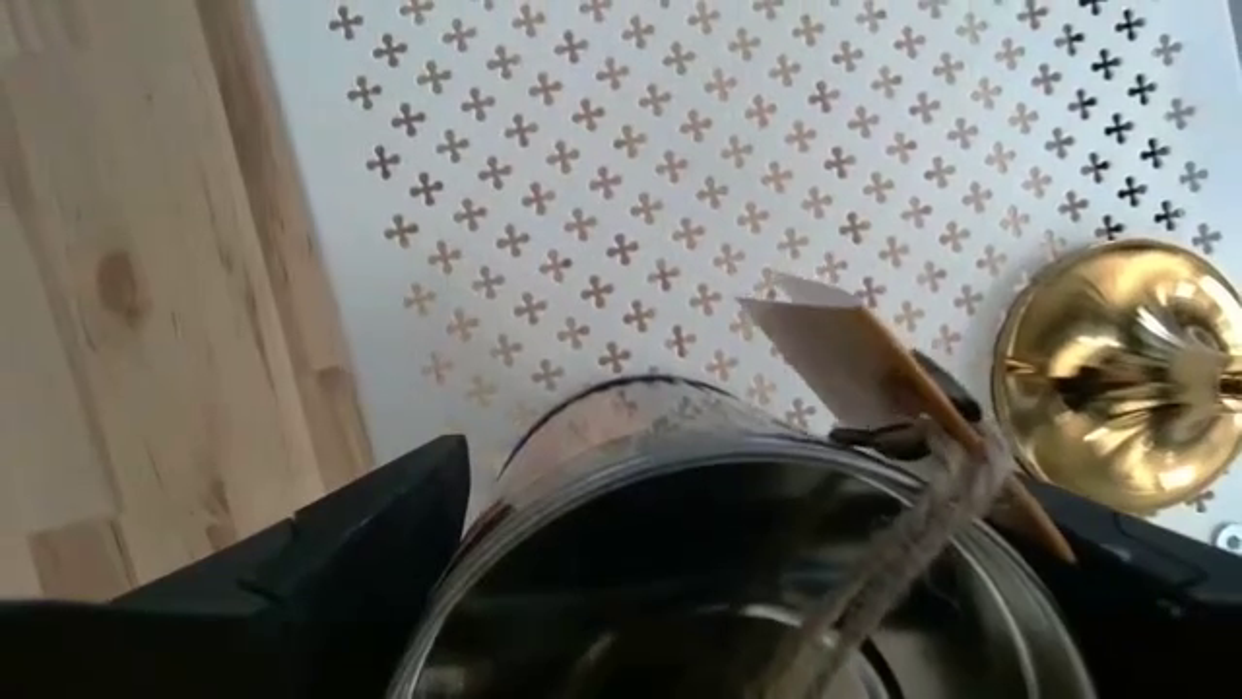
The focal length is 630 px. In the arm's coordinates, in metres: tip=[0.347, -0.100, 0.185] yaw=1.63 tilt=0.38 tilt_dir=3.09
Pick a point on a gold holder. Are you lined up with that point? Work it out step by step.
Gold holder: pixel (1118, 342)
Spot straight below the gripper: (693, 457)
Offset right in the image: about 0.103 m
Offset up in the image: about 0.021 m
Image right, in the arm's axes = (cos(yaw), sin(yaw)) = (cos(1.63), sin(1.63)) = (-0.059, 0.998)
Image up, in the arm's axes = (-sin(yaw), cos(yaw)) = (-0.998, -0.059)
Move = offset right * image right + offset up * image up = 0.103 * (-0.059, 0.998) + 0.021 * (-0.998, -0.059) = (-0.027, 0.102) m
New position = tip + move = (0.347, -0.100) + (-0.027, 0.102) = (0.320, 0.002) m
Distance to move = sqrt((-0.027)^2 + 0.102^2) = 0.106 m
Lined up (within 0.02 m)? 0.106 >= 0.02, so no
